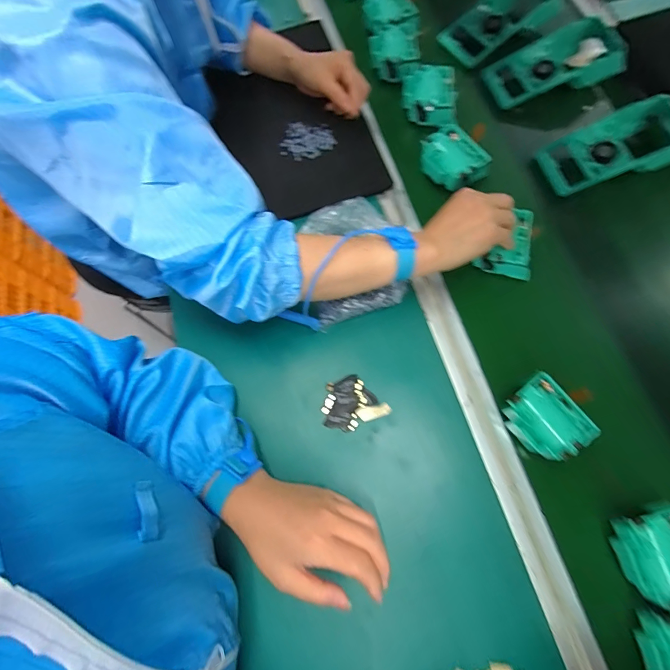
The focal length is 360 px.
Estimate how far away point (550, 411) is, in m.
0.359
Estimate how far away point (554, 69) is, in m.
0.521
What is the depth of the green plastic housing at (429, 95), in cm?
52.8
